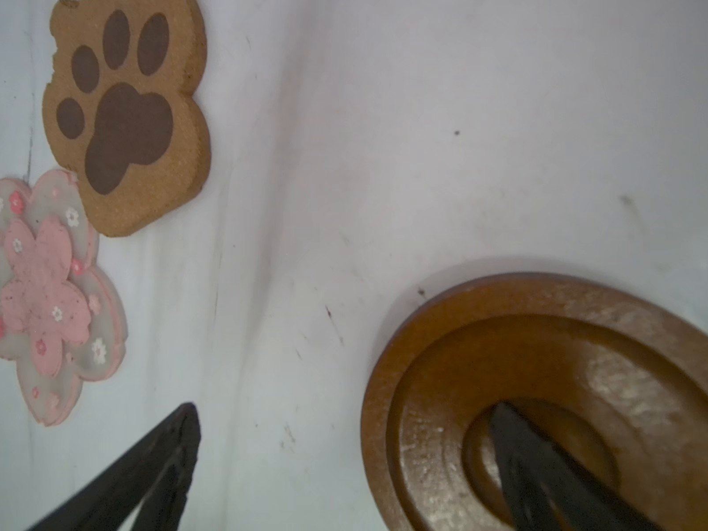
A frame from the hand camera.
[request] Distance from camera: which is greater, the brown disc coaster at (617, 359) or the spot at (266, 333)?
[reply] My answer is the spot at (266, 333).
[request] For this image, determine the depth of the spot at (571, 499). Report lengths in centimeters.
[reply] Depth: 6.8cm.
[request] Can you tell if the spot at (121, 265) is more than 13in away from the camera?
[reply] no
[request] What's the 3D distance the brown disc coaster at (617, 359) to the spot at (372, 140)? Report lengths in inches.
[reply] Best guess: 3.7in.
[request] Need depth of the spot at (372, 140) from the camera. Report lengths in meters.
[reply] Estimated at 0.106m.
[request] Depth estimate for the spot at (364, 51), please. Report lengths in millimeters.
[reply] Maybe 103mm.
